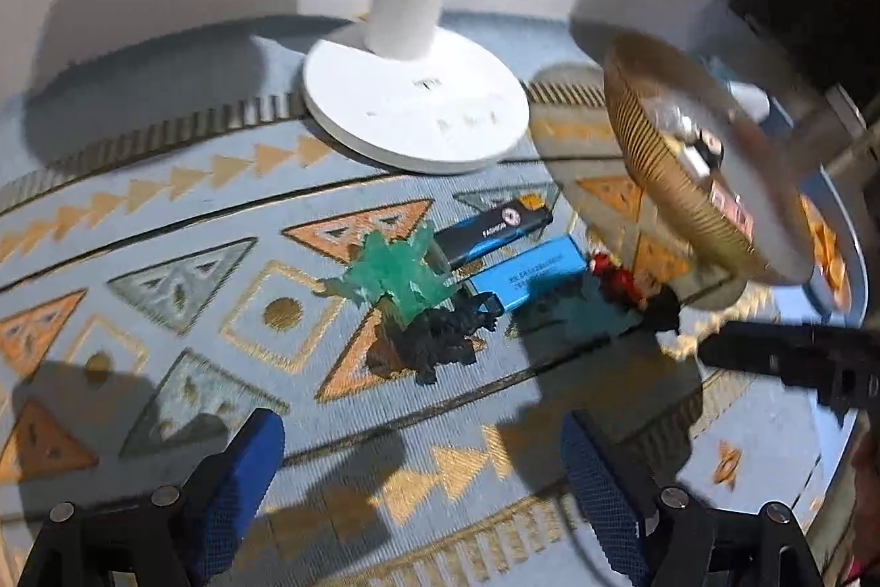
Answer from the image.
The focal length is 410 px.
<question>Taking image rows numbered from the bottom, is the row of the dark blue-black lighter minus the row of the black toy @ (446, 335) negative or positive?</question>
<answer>positive</answer>
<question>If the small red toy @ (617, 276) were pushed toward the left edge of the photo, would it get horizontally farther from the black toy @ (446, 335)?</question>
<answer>no</answer>
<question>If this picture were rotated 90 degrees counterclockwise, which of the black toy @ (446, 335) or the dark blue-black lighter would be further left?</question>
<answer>the dark blue-black lighter</answer>
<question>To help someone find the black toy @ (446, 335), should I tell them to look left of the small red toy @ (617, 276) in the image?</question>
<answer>yes</answer>
